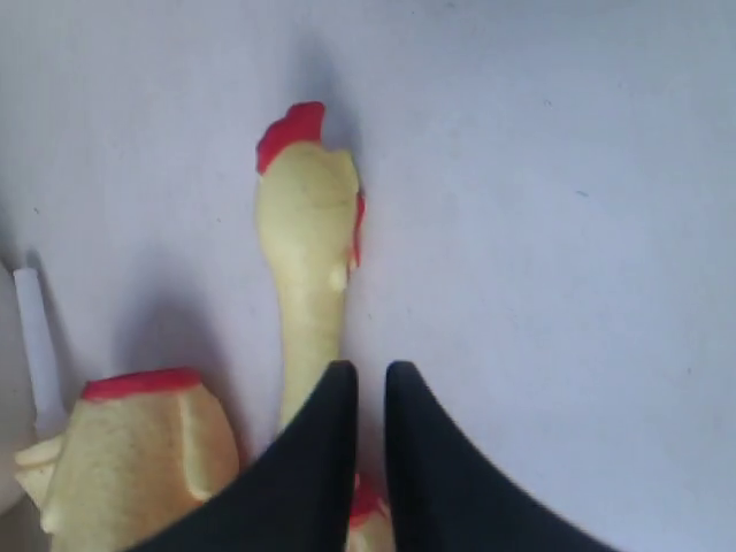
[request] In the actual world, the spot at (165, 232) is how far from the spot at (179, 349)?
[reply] ~6.1 cm
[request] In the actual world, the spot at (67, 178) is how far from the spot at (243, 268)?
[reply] ~12.1 cm
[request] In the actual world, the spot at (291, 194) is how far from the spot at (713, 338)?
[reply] ~17.1 cm
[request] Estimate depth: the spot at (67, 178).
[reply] ~31.9 cm
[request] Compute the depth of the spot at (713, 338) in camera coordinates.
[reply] ~21.9 cm
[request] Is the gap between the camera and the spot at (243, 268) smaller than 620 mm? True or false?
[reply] True
